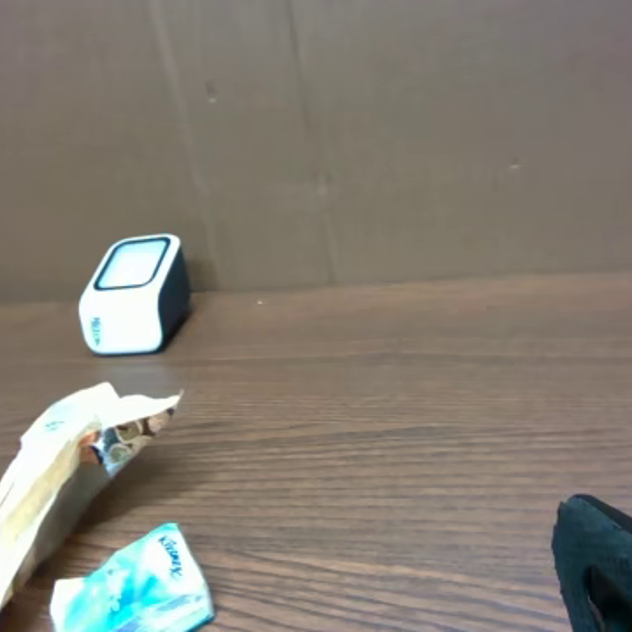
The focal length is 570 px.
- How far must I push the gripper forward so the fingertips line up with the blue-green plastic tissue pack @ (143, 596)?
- It's 126mm.
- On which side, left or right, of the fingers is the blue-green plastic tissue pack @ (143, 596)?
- The answer is left.
